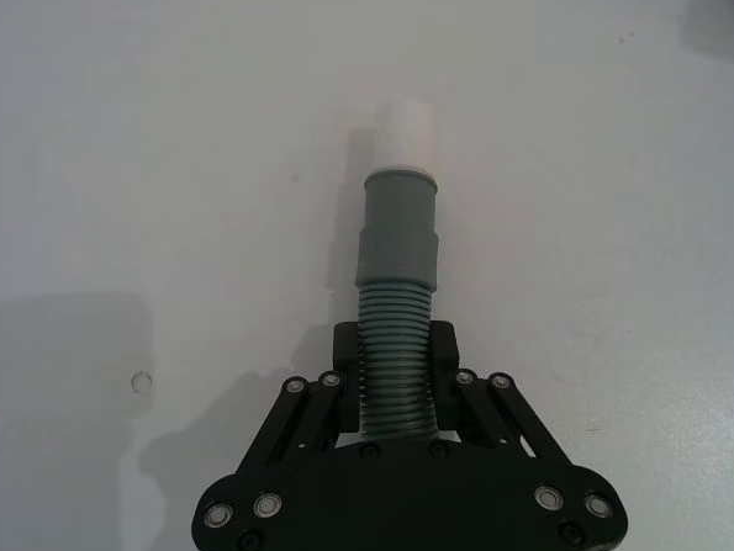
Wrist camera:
viewer distance to the point at (56, 508) (cm) = 15.1
the point at (225, 535) ↔ the point at (634, 402) distance (cm) = 13.5
lens-to-point at (634, 402) distance (cm) = 15.8
the point at (415, 486)/the point at (85, 240) closer to camera = point at (415, 486)
the point at (415, 486) → the point at (717, 515) length (cm) = 11.9
the point at (225, 535) camera range (cm) = 8.9
measured depth of the point at (717, 515) (cm) = 14.9
